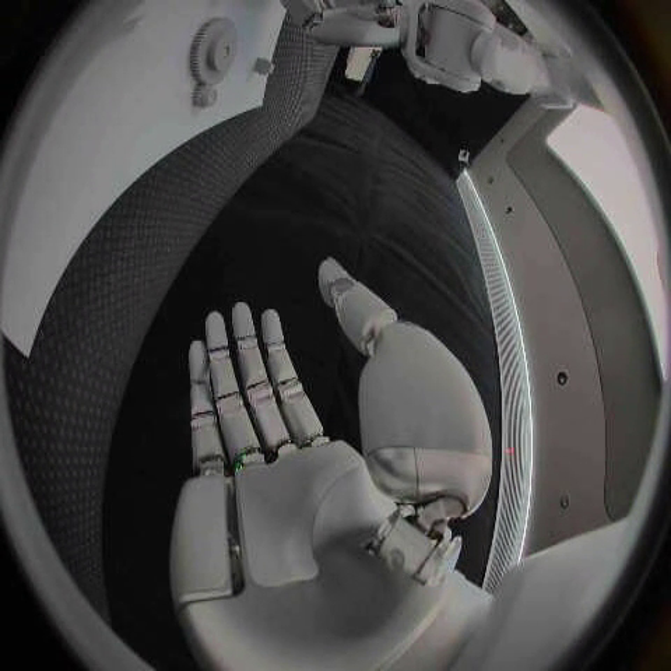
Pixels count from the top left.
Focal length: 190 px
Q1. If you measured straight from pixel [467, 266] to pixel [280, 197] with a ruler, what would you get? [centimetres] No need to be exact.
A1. ~119 cm

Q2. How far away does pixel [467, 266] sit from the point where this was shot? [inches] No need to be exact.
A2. ~41 in

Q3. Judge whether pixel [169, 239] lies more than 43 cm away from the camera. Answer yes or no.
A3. no

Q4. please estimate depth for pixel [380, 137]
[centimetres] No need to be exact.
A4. ~119 cm

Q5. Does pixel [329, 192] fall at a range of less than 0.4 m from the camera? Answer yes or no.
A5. no

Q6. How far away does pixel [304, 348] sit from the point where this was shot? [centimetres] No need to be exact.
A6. ~56 cm

